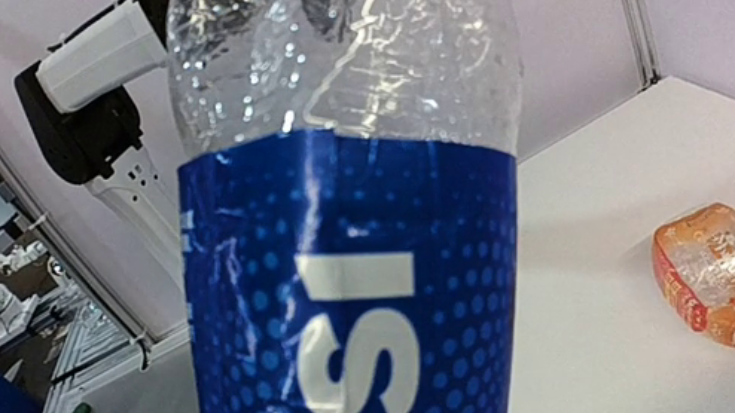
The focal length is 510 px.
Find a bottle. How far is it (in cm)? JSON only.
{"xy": [345, 58], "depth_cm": 5.8}
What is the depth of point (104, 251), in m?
0.750
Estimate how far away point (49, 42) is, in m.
0.594
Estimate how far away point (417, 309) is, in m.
0.054
